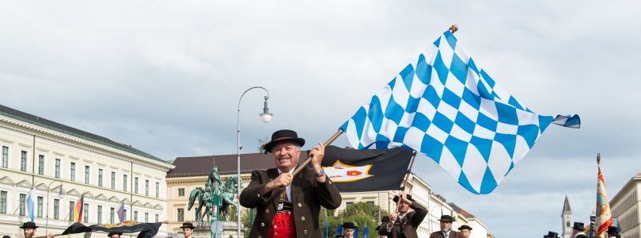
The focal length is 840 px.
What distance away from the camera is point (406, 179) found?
9.99 m

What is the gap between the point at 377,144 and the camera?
9.20 meters

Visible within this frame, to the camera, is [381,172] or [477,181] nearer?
[477,181]

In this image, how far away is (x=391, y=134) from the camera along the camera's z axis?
29.8ft

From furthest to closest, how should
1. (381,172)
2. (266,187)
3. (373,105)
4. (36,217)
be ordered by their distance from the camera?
(36,217)
(381,172)
(373,105)
(266,187)

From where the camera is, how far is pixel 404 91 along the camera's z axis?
922 centimetres

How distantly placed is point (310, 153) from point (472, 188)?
332 cm

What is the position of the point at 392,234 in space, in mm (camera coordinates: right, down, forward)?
(1034, 1663, 12172)

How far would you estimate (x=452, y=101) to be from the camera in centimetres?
941

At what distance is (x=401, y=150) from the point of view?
12.2m

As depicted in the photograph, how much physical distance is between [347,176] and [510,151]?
12.3 ft

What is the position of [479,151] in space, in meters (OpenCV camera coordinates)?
(1.76, 0.35, 9.28)

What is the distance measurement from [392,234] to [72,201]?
6894cm

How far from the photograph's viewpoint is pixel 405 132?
9.15 meters

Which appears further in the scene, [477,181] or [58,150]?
[58,150]

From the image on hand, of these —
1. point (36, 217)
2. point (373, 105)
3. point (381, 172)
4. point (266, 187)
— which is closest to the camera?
point (266, 187)

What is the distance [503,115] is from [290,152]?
3.79m

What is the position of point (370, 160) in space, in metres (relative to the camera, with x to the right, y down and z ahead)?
(0.75, 0.62, 12.51)

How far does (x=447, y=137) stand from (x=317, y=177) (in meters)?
3.40

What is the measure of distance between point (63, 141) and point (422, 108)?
231 ft

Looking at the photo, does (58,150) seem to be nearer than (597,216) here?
No

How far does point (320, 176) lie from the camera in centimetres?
615

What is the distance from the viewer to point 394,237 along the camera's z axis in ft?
40.0
